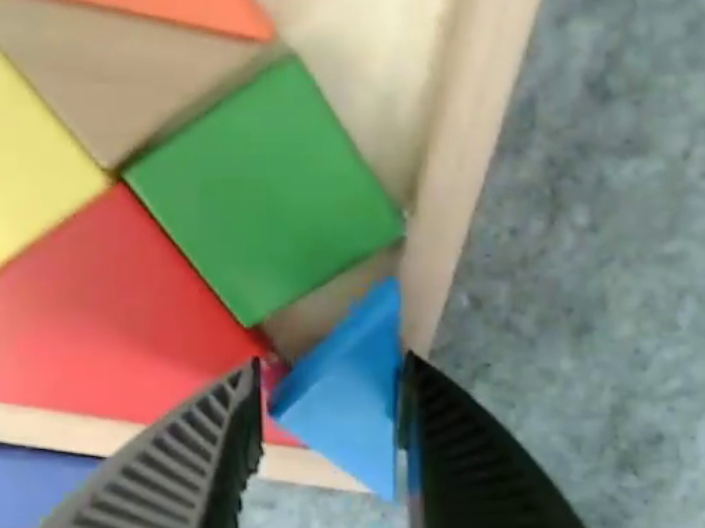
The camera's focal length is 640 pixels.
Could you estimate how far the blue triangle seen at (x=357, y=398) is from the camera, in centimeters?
12.2

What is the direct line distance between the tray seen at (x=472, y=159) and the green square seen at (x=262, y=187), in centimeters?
3.8

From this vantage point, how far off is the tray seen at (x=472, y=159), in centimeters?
11.8

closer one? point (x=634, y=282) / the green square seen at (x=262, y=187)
green square seen at (x=262, y=187)

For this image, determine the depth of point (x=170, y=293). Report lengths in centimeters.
12.0

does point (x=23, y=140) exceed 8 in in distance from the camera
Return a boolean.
False

